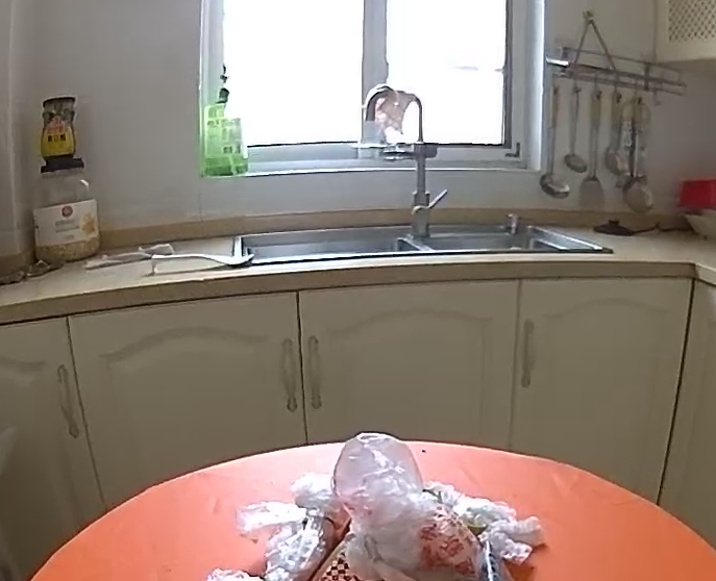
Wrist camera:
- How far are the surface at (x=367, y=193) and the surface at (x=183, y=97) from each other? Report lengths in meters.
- 0.54 meters.
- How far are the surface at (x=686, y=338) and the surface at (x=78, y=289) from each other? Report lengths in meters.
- 1.28 meters.
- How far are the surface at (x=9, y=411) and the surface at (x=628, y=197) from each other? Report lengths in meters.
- 1.69 meters.
